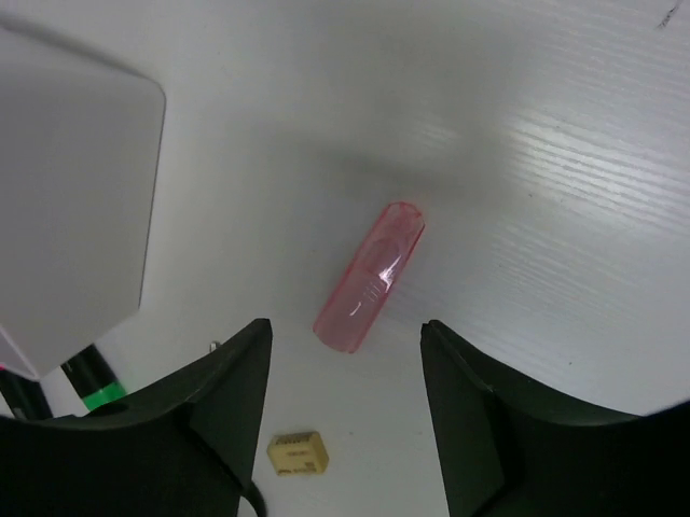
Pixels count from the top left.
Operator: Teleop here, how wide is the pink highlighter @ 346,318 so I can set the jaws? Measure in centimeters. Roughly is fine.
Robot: 2 cm.
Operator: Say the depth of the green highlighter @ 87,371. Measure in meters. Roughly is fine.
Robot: 0.28 m.
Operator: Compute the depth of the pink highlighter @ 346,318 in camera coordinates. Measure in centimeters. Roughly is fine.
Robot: 21 cm.
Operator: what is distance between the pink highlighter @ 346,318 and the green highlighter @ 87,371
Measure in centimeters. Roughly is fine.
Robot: 19 cm.
